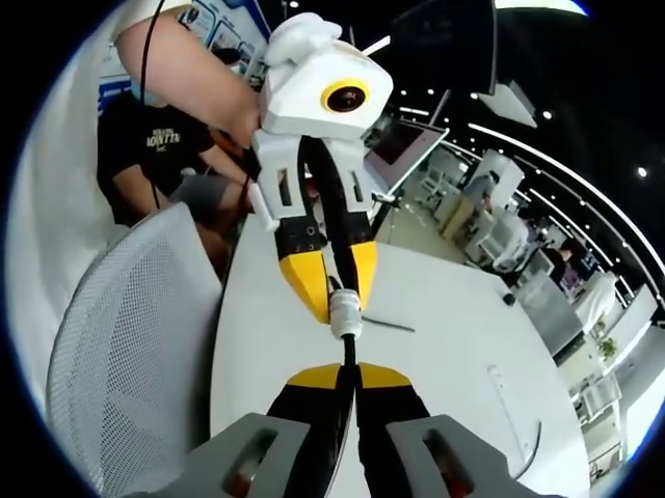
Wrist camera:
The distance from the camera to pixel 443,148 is 4.52 m.
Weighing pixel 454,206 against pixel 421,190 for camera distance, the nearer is pixel 454,206.
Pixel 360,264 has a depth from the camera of 0.15 m.
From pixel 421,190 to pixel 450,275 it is 4.01 m.
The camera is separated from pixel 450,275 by 0.70 m.
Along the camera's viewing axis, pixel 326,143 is 0.16 m out.
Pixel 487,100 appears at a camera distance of 2.02 m.
